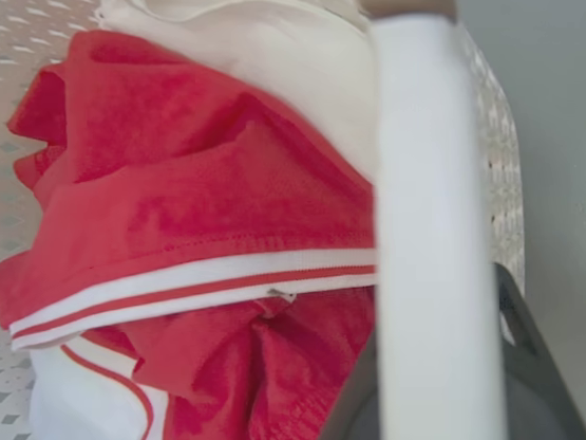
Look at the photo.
Operator: What depth does the camera see point (247, 380) at? [centimetres] A rough figure will do. Just the number.
Robot: 18
Operator: Checking: how far is point (128, 79) from my camera right now? [centimetres] A rough figure will do. Just the number.
Robot: 18
Operator: What depth does the camera see point (199, 421) at? [centimetres] A rough figure will do. Just the number.
Robot: 18
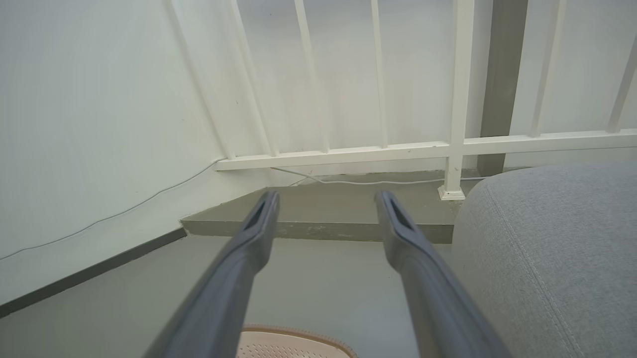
Operator: What depth does the camera see point (441, 246) at? [centimetres] A rough figure will do. Just the number.
Robot: 69
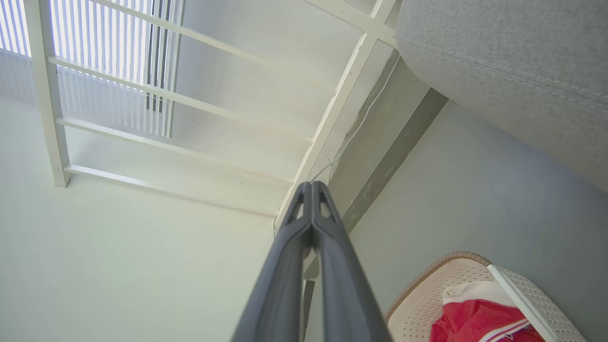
Operator: What depth does the camera see point (495, 301) at? [centimetres] A rough figure will do. Just the number.
Robot: 36
